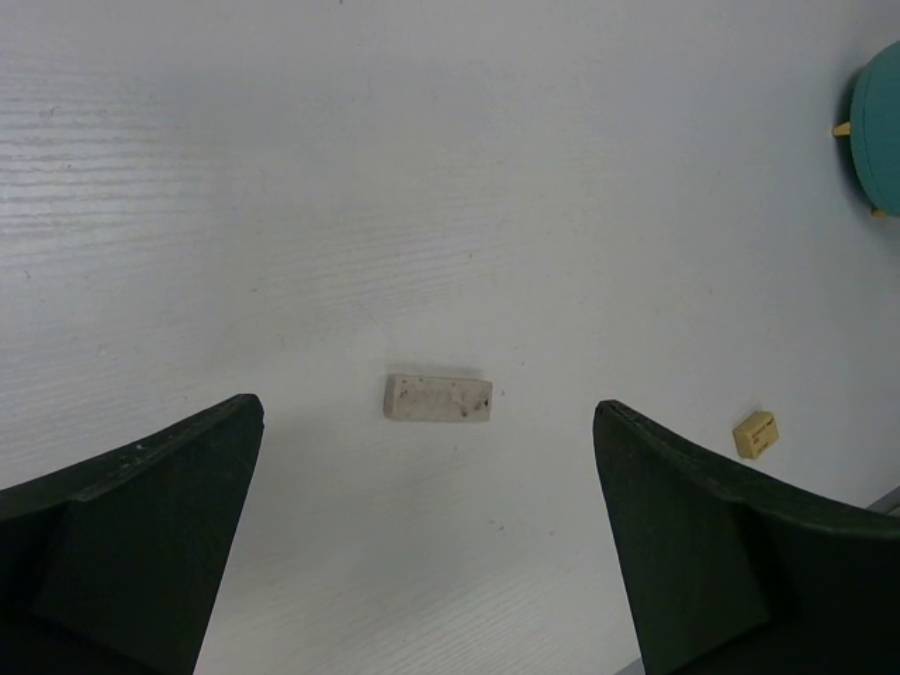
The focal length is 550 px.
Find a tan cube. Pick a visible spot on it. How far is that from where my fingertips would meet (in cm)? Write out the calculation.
Where the fingertips would meet: pixel (424, 408), depth ≈ 14.9 cm
Tan cube: pixel (758, 433), depth ≈ 38.5 cm
Ahead = object depth − fingertip depth = 38.5 − 14.9 = 23.6 cm
Right of the fingertips ≈ 22.7 cm
Down from the fingertips ≈ 4.5 cm
Total distance = √(ahead² + right² + down²) = √(23.6² + 22.7² + 4.5²) = 33.1 cm
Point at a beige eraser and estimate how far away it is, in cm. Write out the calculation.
Location: (438, 397)
Edge pixels: (436, 422), (438, 375)
Span in the image = √((438 − 436)² + (422 − 375)²) = 47 px
Real span ≈ 2.2 cm
Depth = focal length × real span ÷ span in the image = 550 × 2.2 ÷ 47 = 25.7 cm
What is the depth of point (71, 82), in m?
0.200
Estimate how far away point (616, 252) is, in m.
0.330
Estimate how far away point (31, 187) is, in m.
0.194
